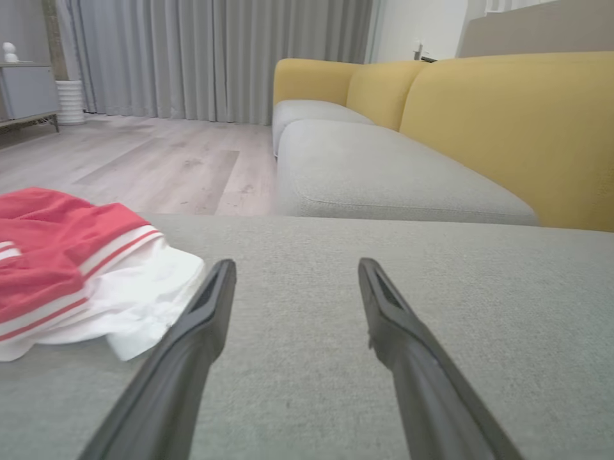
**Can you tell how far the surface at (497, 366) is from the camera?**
The surface at (497, 366) sits 21.2 cm from the camera.

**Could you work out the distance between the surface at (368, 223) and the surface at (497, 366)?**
A string stretched from the surface at (368, 223) to the surface at (497, 366) would measure 24.2 cm.

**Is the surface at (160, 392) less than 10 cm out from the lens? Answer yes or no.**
yes

